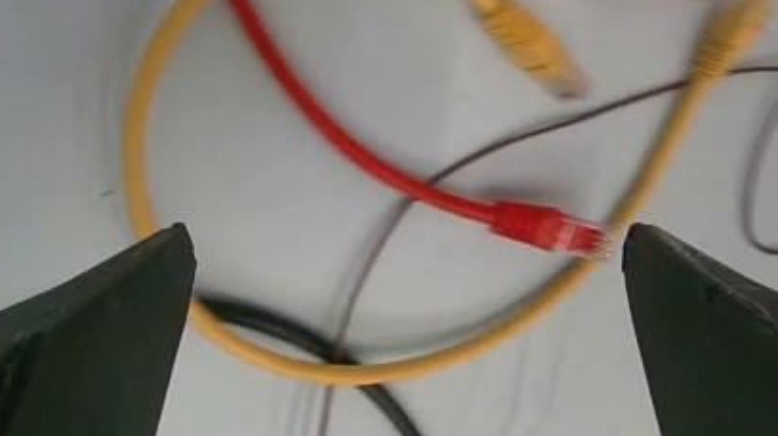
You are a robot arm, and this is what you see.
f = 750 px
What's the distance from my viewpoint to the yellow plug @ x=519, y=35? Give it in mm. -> 219 millimetres
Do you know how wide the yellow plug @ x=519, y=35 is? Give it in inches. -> 0.5 inches
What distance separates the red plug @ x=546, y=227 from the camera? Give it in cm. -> 23.8 centimetres
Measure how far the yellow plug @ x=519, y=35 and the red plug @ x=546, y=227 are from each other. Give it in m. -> 0.062 metres
